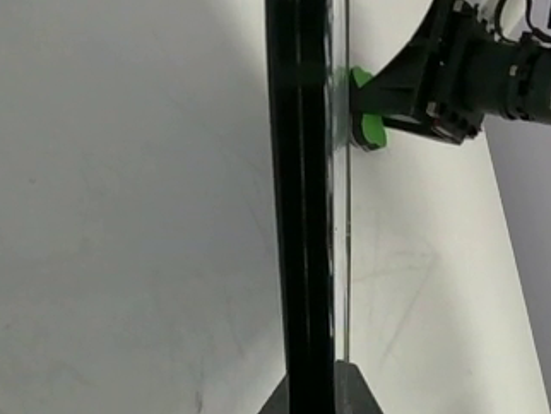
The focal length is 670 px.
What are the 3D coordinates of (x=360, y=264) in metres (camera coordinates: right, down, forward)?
(0.071, 0.048, 0.556)

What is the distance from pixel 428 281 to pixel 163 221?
1.108 ft

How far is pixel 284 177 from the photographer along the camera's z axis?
7.7 centimetres

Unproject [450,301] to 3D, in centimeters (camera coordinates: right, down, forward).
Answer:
(18.2, 9.8, 67.9)

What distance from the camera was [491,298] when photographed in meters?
0.78

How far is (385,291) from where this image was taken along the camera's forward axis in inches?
22.70

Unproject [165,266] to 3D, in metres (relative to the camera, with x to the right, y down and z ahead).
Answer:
(-0.063, 0.035, 0.390)

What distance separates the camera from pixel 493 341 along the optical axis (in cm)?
74.7

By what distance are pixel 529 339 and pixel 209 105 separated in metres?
0.59

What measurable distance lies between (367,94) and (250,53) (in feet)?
0.39

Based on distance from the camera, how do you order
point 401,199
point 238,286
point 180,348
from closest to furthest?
point 180,348
point 238,286
point 401,199

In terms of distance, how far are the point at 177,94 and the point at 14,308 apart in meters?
0.18

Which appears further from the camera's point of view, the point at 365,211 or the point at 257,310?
the point at 365,211

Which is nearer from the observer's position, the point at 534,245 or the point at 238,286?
the point at 238,286

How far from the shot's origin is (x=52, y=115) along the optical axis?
363 millimetres

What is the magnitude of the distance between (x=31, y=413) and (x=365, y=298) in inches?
11.94

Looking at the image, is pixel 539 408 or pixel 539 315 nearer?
pixel 539 408

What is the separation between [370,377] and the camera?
521 mm

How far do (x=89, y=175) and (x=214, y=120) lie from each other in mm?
116

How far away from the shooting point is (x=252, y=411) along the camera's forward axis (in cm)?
40.7

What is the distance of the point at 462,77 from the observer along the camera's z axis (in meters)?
0.53

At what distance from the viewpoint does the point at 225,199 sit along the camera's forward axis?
44.5 centimetres

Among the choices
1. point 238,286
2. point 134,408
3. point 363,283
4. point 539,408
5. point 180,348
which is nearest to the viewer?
point 134,408
